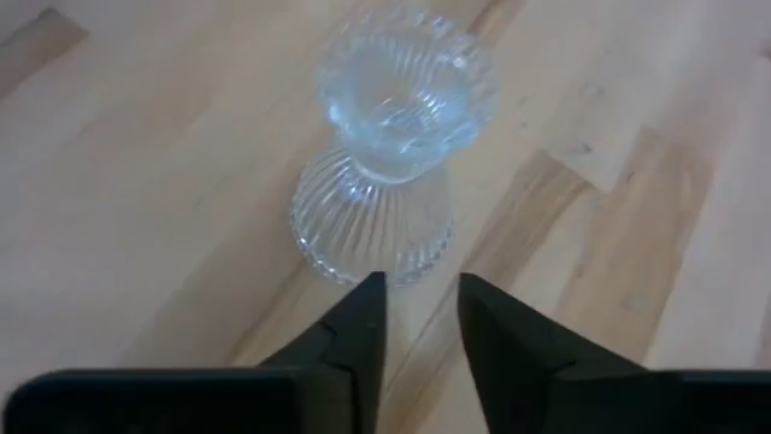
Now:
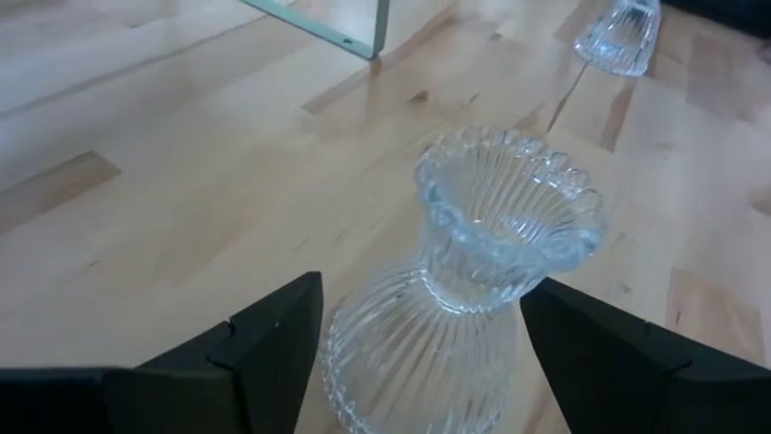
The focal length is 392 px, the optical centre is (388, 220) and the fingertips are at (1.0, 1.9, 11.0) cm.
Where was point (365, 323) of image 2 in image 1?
[318, 195]
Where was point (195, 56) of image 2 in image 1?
out of view
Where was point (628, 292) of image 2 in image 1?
[588, 152]
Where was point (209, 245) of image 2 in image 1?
[186, 109]
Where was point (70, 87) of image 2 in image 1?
out of view
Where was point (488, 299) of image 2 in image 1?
[407, 173]
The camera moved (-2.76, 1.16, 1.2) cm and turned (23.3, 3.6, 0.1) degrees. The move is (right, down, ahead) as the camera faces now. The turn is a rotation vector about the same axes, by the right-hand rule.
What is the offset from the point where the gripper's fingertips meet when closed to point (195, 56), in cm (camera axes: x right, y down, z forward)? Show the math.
Match in image 1: out of view, so can't triangulate
Estimated depth ≈ 24.7 cm
Right of the camera ≈ -12.3 cm
Down from the camera ≈ -10.5 cm
Offset = (right, down, depth) − fingertips = (-12.3, -10.5, 24.7) − (1.0, 1.9, 11.0) = (-13.3, -12.4, 13.7) cm
Would closing now pinch that exact spot? no
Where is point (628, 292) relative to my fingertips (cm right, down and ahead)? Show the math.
Match in image 1: (588, 152)
Lens distortion: small
With the camera's turn undone = (588, 152) rotated by (-23.3, -3.6, -0.1) degrees = (560, 313)
Parallax in x = 560 − 628 = -68 px
Pixels from centre = 560 − 388 = 172 px
Depth = (focal length × move right − pixels from centre × move ahead) / parallax = (392 × (-2.76) − 172 × 1.2) / (-68) = (-1081.92 − 206.4) / (-68) = -1288.32 / (-68) = 18.9 cm
Right of the camera = (x − centre x) × depth / focal length = (628 − 388) × 18.9 / 392 = 11.6 cm
Down from the camera = (y − centre y) × depth / focal length = (292 − 220) × 18.9 / 392 = 3.5 cm
Offset = (right, down, depth) − fingertips = (11.6, 3.5, 18.9) − (1.0, 1.9, 11.0) = (10.6, 1.6, 7.9) cm
Would closing now pinch that exact spot? no
